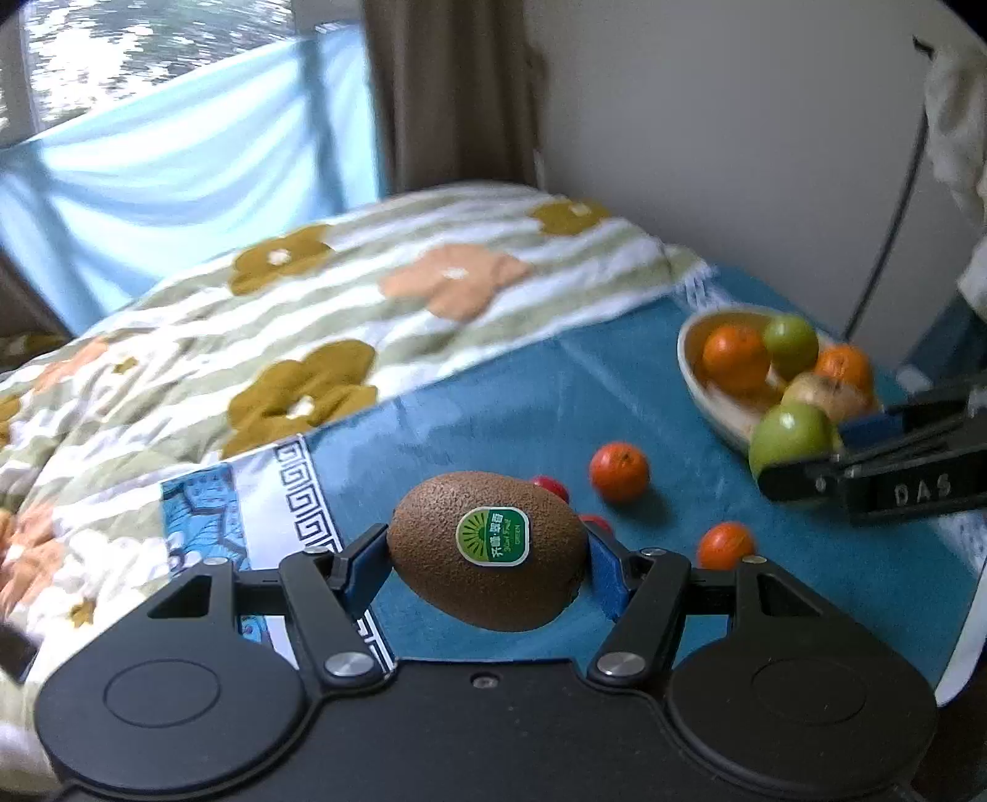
- gripper opening for the brown kiwi at (486, 549): 56 mm
